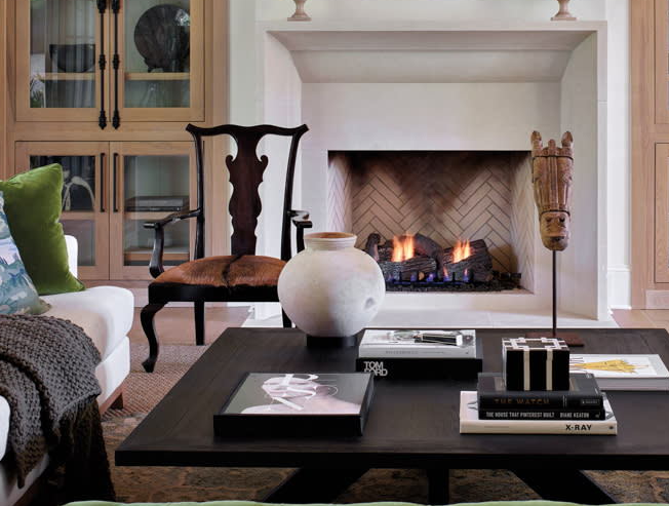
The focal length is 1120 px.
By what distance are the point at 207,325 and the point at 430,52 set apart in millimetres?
1620

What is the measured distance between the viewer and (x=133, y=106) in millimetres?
5389

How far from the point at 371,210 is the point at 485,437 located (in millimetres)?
3589

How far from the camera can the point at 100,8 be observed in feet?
17.5

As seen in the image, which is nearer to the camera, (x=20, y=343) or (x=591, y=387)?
(x=591, y=387)

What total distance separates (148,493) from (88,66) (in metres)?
2.84

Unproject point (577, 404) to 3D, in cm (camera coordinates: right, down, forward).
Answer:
(50, 31, 231)

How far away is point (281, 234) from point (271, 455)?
9.01 feet

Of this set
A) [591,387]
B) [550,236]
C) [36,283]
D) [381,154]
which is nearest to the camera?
[591,387]

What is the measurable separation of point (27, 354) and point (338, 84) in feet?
9.62

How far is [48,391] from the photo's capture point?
9.13ft

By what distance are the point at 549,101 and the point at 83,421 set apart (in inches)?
128

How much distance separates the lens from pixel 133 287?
553cm

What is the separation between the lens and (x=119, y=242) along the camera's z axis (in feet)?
18.0

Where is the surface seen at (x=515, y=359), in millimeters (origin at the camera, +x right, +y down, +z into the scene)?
(383, 223, 2381)

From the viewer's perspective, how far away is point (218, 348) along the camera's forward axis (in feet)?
10.1

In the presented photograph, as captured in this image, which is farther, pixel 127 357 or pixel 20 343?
pixel 127 357

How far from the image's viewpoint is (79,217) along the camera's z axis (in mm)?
5520

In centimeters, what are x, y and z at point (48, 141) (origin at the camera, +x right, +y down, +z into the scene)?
(-136, -54, 542)

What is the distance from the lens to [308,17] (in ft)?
16.5

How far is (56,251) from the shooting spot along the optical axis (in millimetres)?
3618

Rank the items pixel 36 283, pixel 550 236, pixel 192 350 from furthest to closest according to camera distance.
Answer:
pixel 192 350, pixel 36 283, pixel 550 236

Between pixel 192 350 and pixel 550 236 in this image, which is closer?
pixel 550 236
